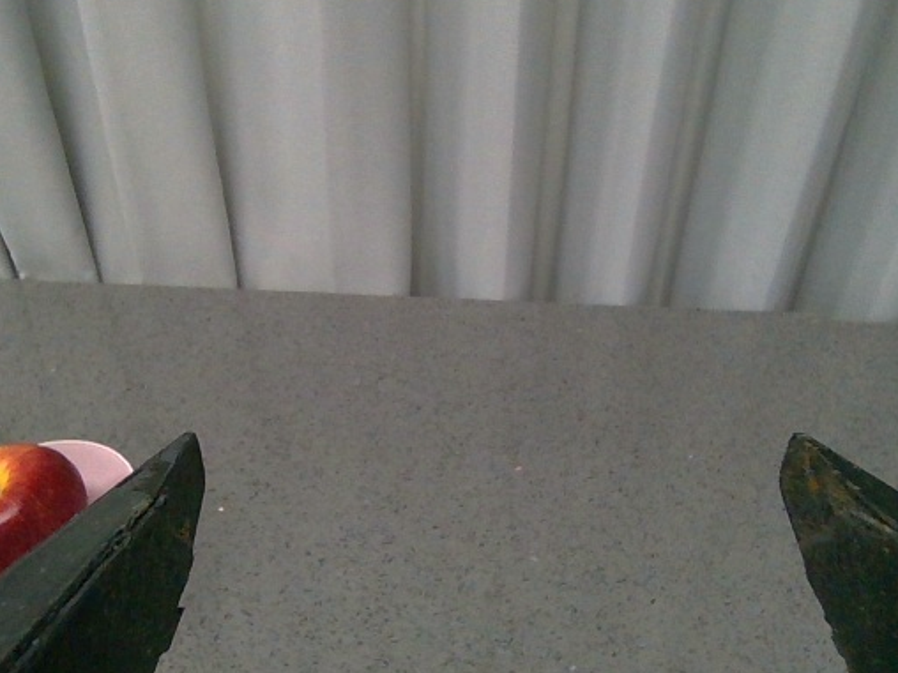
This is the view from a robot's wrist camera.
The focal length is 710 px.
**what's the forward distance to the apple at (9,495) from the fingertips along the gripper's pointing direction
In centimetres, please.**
18.1

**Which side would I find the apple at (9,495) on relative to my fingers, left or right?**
left

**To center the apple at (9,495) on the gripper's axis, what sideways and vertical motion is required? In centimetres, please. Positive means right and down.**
(-22.0, 19.9)

